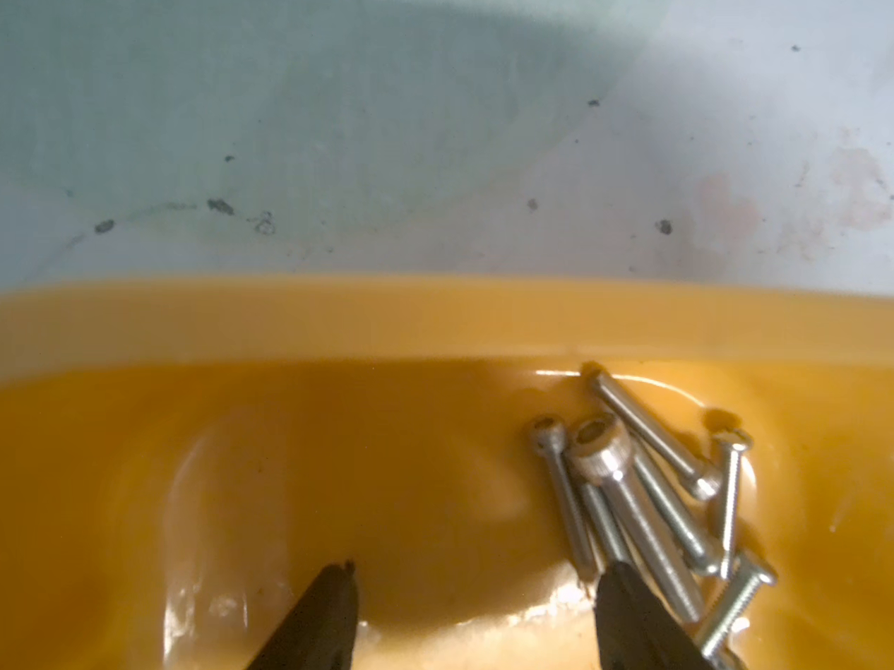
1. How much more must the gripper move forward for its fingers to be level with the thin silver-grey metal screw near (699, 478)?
11 millimetres
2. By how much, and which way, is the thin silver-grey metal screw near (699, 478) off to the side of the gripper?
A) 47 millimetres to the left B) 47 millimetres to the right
B
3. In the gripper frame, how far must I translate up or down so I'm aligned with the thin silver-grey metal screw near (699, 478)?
12 millimetres up
